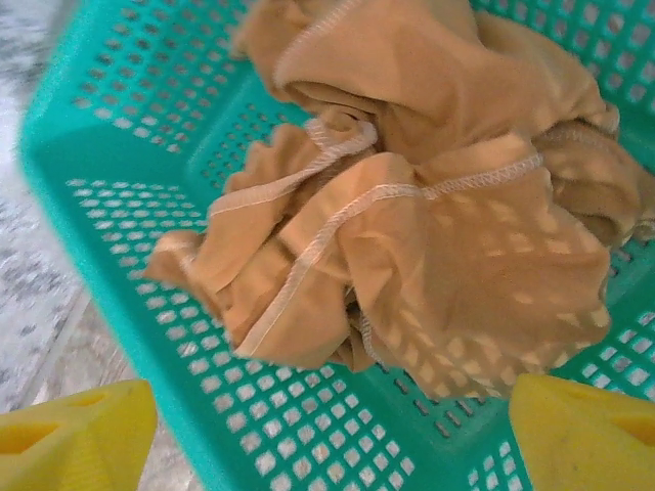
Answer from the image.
To get the cloth at (405, 232) over to the basket at (144, 115), would it have to go right or left in the image?
Left
Which way, up or down in the image, would the basket at (144, 115) have to slide to end up at the cloth at (405, 232)?
Down
What is the depth of the basket at (144, 115) relative to the cloth at (405, 232), as seen from the camera: farther or closer?
Farther
